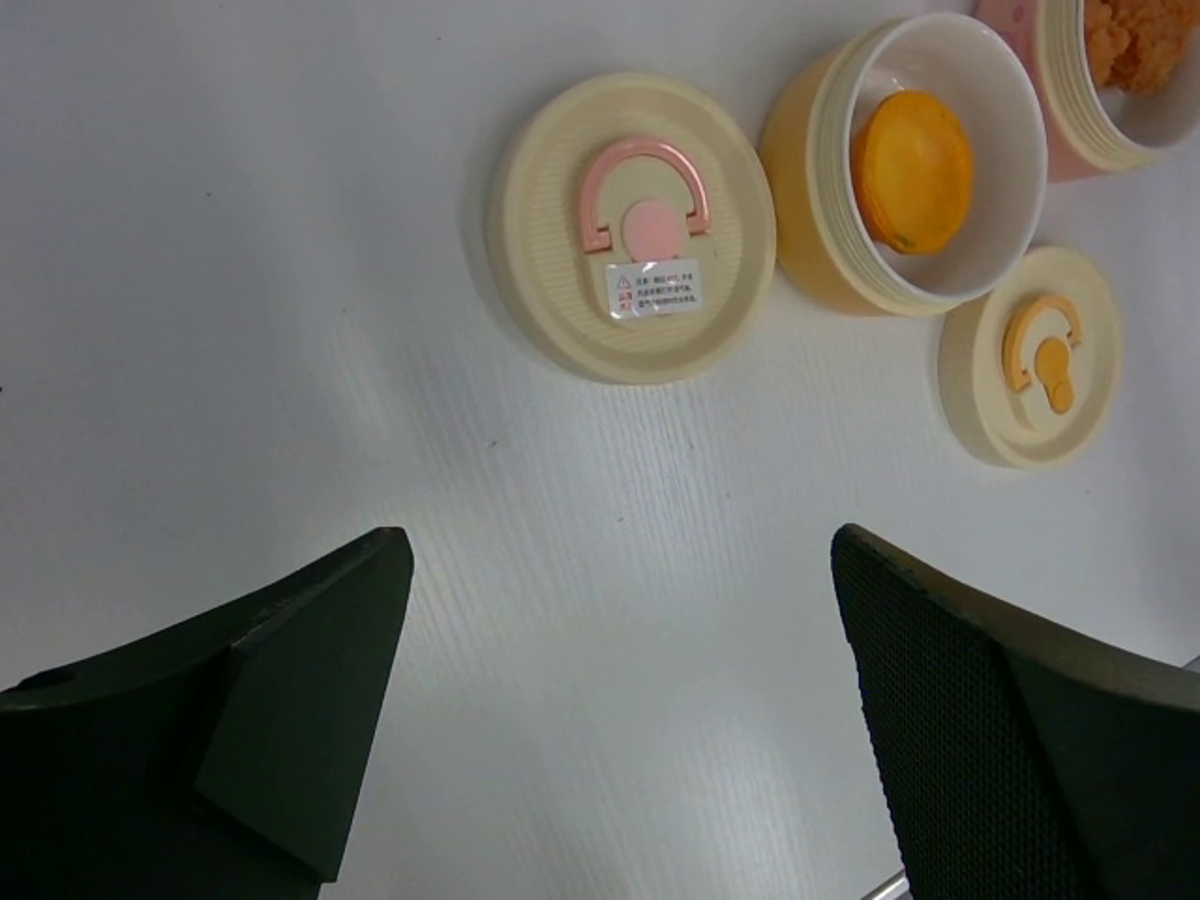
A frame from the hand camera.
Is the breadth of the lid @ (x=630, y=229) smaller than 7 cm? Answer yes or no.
no
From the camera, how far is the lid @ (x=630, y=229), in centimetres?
27.2
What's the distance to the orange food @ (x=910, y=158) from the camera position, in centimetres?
29.6
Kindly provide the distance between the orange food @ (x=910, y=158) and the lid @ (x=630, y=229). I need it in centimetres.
12.3
